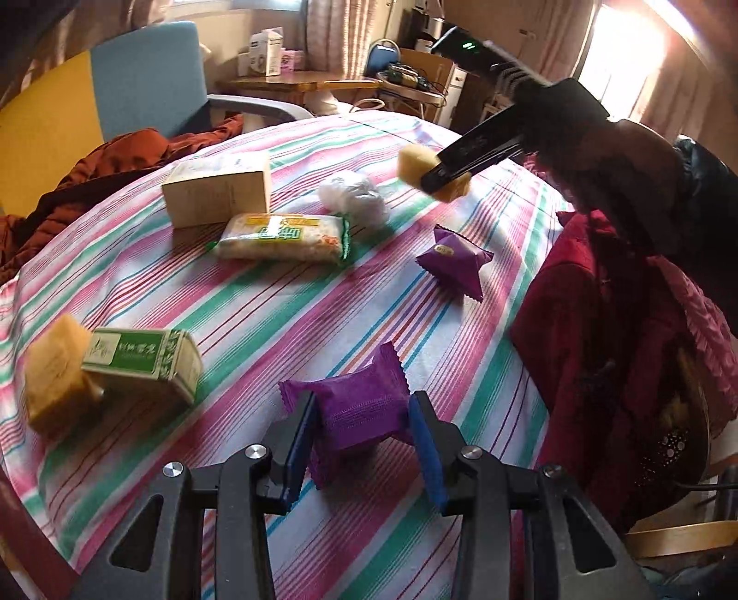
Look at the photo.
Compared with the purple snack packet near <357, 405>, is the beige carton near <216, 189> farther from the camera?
Yes
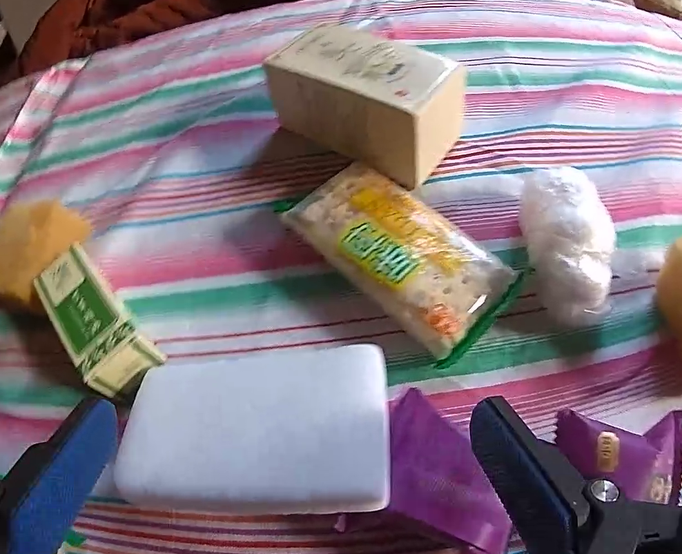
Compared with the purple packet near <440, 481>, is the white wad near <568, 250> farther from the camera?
Yes
